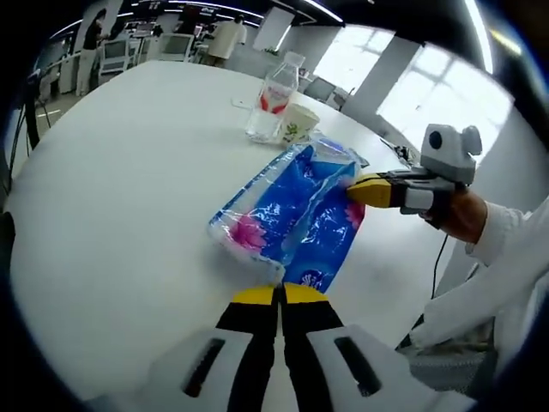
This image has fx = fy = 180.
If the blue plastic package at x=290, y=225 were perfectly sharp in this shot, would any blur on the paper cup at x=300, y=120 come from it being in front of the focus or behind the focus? behind the focus
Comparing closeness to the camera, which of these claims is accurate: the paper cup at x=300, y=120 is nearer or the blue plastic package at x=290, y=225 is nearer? the blue plastic package is nearer
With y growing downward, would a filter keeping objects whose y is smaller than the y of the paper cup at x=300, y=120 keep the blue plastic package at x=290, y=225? no
